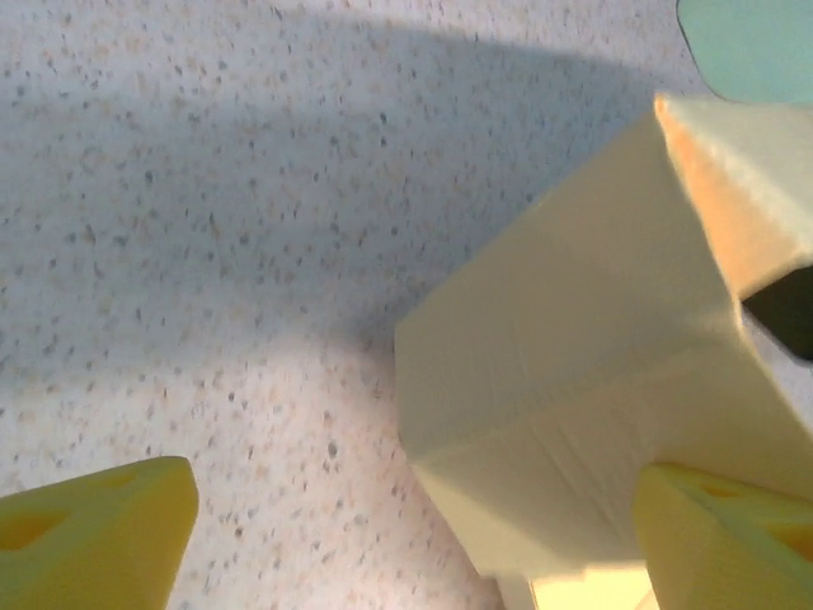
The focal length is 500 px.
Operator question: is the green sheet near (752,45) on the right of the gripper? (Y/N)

Y

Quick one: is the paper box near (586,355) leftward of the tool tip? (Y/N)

N

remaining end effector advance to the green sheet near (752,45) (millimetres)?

314 millimetres

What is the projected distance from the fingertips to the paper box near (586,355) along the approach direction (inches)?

0.4 inches

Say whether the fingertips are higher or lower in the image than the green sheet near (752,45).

lower

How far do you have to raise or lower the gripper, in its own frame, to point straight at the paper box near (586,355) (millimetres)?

23 millimetres up

